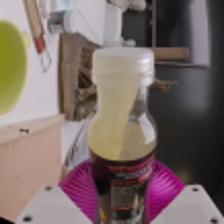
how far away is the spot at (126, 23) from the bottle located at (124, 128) About 2.59 metres
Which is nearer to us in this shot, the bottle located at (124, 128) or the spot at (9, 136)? The bottle located at (124, 128)
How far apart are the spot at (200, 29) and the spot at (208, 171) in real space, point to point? About 2.34 metres
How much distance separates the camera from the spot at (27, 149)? About 0.33 metres
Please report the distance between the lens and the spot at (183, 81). About 2.44 metres
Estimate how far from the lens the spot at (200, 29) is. About 2.19 metres
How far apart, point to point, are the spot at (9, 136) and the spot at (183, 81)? About 2.56 metres
